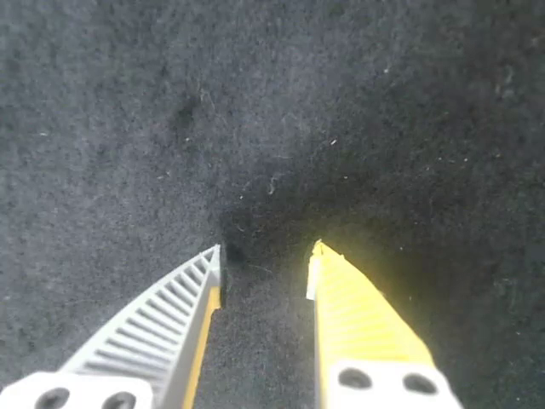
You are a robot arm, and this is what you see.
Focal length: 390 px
1. Are the camera and the spot at pixel x=532, y=163 separated by more than 210 mm? Reply YES or NO.
NO
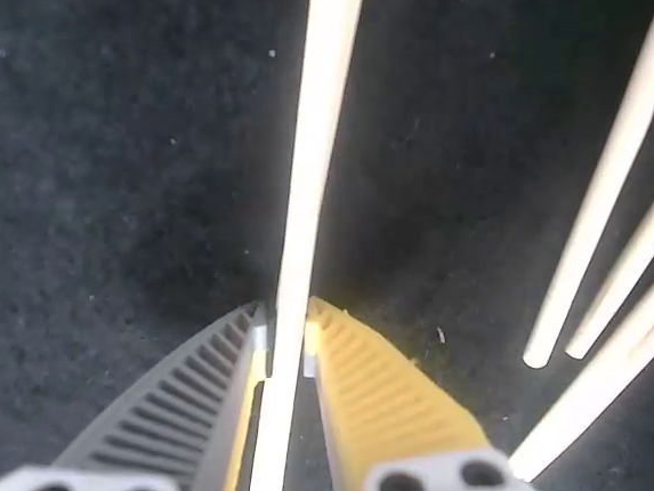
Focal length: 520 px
2. Are the camera and the spot at pixel x=445, y=48 separated by more than 140 mm? Reply YES or NO.
NO
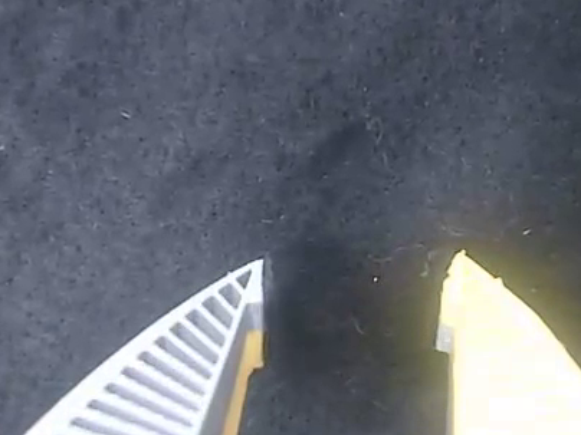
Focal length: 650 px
3. Are the camera and the spot at pixel x=423, y=208 separated by more than 300 mm? Reply YES or NO.
NO
